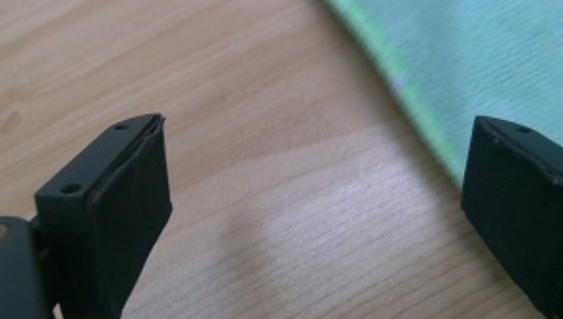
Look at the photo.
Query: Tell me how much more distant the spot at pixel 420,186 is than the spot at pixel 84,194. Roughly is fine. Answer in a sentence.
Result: The camera's distance to the spot at pixel 420,186 is greater than its distance to the spot at pixel 84,194 by 0.06 meters.
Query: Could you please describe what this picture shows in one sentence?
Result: A robot gripper's two open black fingers are above a light wood-grain surface, with a teal cloth edged in bright green at the upper right.
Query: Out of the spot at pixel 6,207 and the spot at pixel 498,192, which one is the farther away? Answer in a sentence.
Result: Of the spot at pixel 6,207 and the spot at pixel 498,192, the one farther from the camera is the spot at pixel 6,207.
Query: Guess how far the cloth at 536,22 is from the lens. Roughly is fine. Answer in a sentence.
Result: The range from the camera to the cloth at 536,22 is 0.14 meters.
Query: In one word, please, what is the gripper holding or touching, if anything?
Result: Nothing
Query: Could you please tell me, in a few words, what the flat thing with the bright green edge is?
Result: A teal cloth
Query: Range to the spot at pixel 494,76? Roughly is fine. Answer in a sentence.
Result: From the viewpoint of this photo, the spot at pixel 494,76 is 0.13 meters away.
